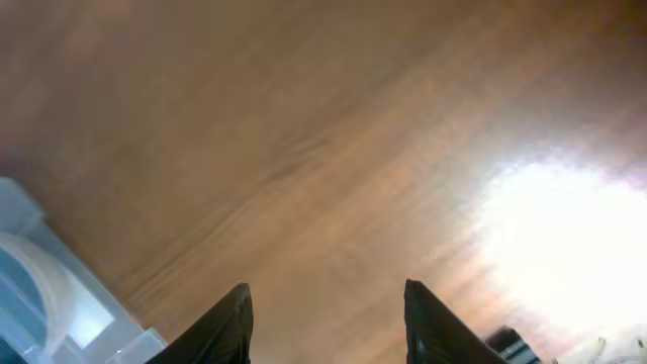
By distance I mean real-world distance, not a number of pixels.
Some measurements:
Measured point to point, the spot at (169, 110) and the spot at (514, 203) are 42.3 cm apart.
The real-world distance between the spot at (392, 68) and the spot at (586, 83) is approximately 21.2 cm.
In the real scene, the spot at (180, 144) and the spot at (188, 165) are separated by 2.8 cm, point to point.
